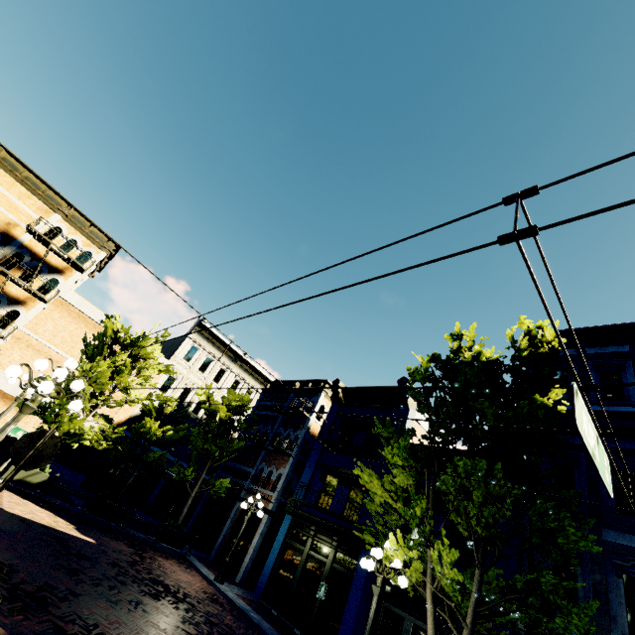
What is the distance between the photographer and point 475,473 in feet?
27.0

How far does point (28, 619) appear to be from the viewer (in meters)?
5.49

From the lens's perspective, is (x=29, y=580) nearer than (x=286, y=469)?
Yes

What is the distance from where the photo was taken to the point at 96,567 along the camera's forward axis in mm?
9195

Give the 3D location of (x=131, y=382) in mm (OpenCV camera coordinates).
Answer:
(-9297, 3248, 15867)

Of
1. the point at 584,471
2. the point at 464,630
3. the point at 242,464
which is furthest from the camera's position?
the point at 242,464

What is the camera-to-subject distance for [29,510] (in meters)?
10.9

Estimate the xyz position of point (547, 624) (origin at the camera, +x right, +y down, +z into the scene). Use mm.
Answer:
(5228, 6989, 7227)

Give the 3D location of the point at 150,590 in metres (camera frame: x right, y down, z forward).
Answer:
(-5.01, 8.20, 9.52)

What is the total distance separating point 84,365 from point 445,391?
14.7 meters

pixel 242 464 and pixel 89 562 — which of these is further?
pixel 242 464

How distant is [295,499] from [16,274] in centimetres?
1909

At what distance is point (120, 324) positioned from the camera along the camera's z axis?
1656 centimetres

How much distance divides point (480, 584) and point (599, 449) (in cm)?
673

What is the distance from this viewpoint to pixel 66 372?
6391 mm

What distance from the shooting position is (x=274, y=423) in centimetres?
2328

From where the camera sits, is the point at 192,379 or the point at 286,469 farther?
the point at 192,379

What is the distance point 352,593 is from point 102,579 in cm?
869

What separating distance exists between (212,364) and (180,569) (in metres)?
16.1

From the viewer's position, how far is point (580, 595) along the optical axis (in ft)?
29.3

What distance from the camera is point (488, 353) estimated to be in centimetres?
1059

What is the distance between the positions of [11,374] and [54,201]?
58.9 feet

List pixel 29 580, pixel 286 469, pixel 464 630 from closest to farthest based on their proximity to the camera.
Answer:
pixel 29 580 < pixel 464 630 < pixel 286 469
